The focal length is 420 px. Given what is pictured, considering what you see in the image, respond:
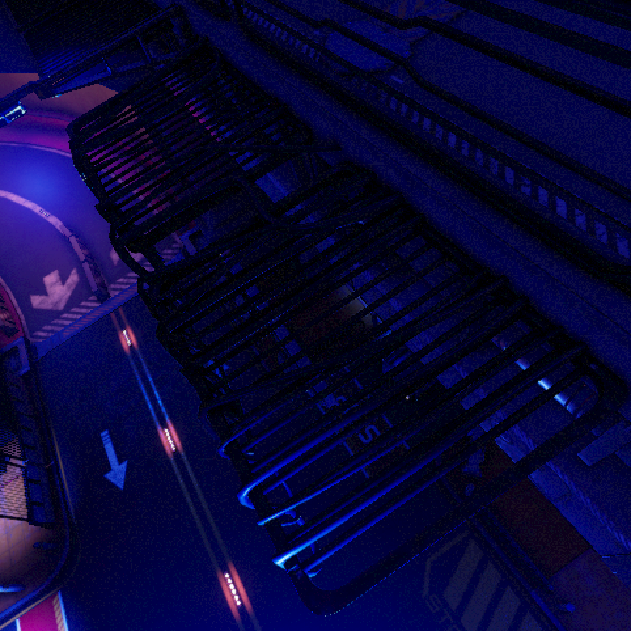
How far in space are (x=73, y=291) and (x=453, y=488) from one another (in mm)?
21406

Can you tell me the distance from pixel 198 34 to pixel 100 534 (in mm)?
16874

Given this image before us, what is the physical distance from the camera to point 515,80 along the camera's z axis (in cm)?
373

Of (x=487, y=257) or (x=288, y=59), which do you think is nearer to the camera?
(x=487, y=257)

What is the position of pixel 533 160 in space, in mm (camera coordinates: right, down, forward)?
(1572, -1115, 3218)

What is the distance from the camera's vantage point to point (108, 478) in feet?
54.0

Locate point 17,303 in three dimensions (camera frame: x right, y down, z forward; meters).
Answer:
(-17.17, -0.68, 23.30)

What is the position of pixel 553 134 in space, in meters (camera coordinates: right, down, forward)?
(1.75, -1.34, 3.32)

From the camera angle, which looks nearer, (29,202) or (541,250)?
(541,250)

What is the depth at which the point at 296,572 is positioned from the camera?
2.26 m

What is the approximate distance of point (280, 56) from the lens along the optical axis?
4.41m

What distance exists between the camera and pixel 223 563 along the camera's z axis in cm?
1391

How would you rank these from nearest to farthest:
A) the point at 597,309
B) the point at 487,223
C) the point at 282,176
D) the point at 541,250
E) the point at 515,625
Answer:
the point at 597,309 < the point at 541,250 < the point at 487,223 < the point at 282,176 < the point at 515,625

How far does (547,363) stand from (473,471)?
12.1m

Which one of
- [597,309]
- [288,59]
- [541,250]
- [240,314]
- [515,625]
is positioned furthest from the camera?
[515,625]

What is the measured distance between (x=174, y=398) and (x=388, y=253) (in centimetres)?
1650

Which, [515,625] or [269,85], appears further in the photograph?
[515,625]

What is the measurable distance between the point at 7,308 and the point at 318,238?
86.2 feet

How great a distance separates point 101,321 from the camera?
69.5 ft

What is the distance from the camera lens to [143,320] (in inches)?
812

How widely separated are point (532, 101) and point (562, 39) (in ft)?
5.95

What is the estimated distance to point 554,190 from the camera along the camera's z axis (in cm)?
241

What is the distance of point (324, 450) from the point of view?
2.63m
